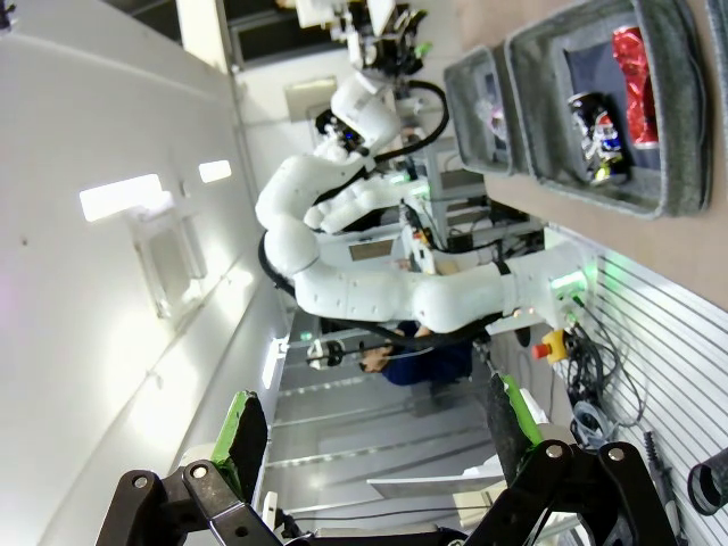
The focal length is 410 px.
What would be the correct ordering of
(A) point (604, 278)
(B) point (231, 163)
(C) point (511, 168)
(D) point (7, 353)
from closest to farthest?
(C) point (511, 168), (A) point (604, 278), (D) point (7, 353), (B) point (231, 163)

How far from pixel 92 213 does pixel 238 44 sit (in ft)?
12.915

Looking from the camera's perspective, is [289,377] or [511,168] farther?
[289,377]

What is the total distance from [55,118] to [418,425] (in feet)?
13.007

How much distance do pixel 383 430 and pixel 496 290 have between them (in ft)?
11.355

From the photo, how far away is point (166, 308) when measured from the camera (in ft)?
8.861

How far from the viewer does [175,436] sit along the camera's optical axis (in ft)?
7.984

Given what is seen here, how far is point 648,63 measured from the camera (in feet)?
0.839

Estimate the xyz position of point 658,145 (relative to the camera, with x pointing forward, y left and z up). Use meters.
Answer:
(0.317, -0.289, 0.136)

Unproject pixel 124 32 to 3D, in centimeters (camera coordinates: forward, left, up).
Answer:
(238.8, 180.0, 191.7)

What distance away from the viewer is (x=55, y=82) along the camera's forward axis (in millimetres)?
1677

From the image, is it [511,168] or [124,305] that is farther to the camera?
[124,305]

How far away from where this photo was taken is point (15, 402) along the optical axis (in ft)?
4.072

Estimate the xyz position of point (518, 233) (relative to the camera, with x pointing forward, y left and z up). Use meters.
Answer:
(2.454, -0.974, 0.314)

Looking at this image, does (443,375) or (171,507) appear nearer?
(171,507)

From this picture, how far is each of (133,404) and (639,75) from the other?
2.554 meters

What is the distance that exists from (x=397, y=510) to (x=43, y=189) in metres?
3.459

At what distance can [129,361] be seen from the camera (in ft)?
7.072

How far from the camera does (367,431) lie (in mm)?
3971

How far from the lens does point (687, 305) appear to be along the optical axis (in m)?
0.512

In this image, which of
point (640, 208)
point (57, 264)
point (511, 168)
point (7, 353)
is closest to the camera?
point (640, 208)

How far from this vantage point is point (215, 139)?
4.209 m

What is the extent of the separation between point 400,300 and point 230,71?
16.818ft
